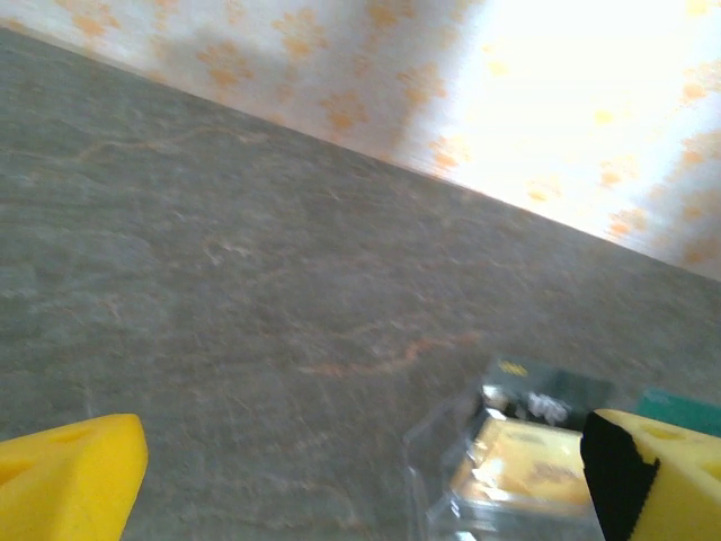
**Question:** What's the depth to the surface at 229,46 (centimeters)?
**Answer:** 48.0cm

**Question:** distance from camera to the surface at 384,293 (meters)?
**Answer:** 0.403m

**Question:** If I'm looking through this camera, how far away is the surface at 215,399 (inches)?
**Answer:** 11.1in

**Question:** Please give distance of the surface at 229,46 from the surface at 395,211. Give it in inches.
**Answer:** 10.1in

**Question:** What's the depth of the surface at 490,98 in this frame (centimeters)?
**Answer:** 51.2cm

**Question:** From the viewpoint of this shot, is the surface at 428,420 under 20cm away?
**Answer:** No

